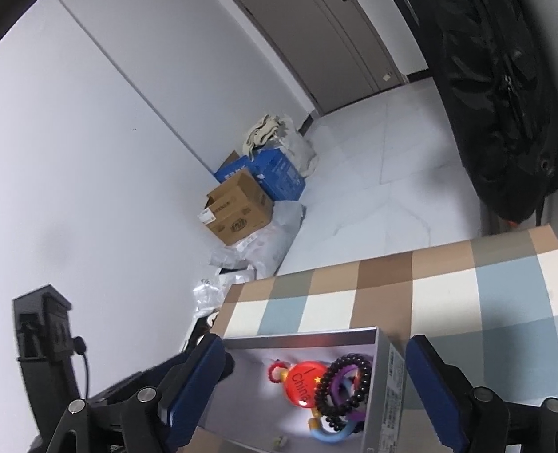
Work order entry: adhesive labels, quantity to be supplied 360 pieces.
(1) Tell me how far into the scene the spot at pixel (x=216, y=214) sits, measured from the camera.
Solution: 118 cm.
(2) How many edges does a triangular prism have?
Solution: Nine edges
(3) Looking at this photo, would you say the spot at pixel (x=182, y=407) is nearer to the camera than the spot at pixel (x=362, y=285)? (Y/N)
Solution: Y.
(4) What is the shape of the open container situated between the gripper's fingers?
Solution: The container is rectangular, with straight sides.
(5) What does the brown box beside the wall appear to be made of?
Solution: The brown box appears to be made of cardboard.
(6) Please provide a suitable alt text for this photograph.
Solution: A tilted view from a gripper shows an open box of colourful items on a striped surface, with boxes and bags on the floor beyond.
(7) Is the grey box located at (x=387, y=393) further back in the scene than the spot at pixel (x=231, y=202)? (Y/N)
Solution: N.
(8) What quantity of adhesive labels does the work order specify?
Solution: 360 pieces
